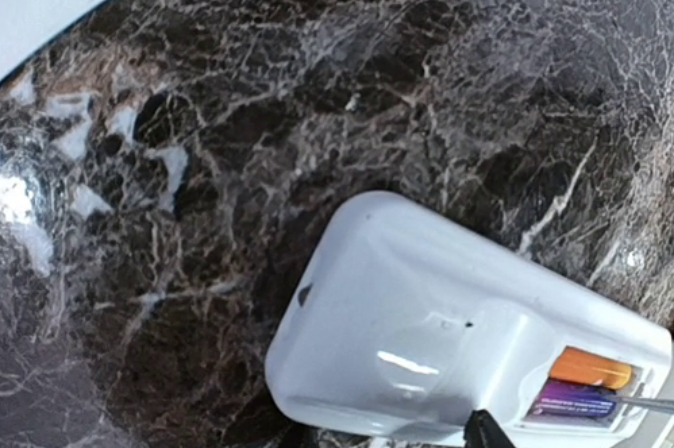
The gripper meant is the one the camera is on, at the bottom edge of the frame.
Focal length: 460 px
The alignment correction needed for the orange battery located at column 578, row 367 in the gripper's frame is five centimetres to the right and zero centimetres up.
